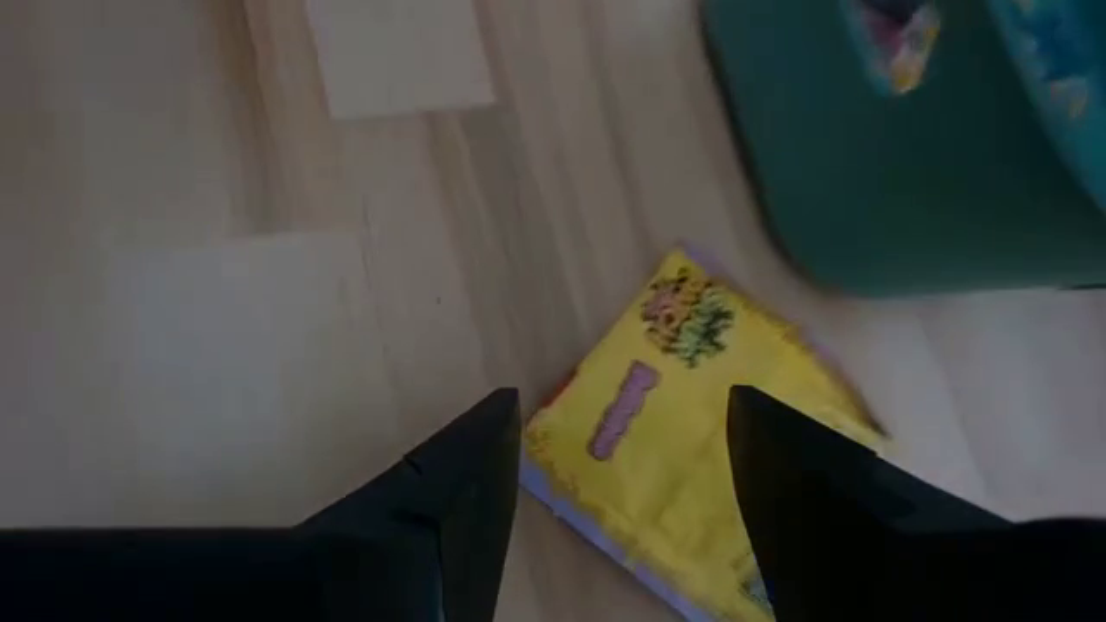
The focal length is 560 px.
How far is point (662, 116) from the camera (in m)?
0.161
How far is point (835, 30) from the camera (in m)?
0.120
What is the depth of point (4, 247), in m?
0.107
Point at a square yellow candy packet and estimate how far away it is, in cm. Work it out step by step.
Position in the image: (624, 439)
Edges: (618, 560), (799, 333)
Size in pixels = sqrt((799 - 618)^2 + (560 - 333)^2) = 290 px
Real size ≈ 7.3 cm
Distance from the camera = focal length * real size / size in pixels = 560 * 7.3 / 290 = 14.1 cm
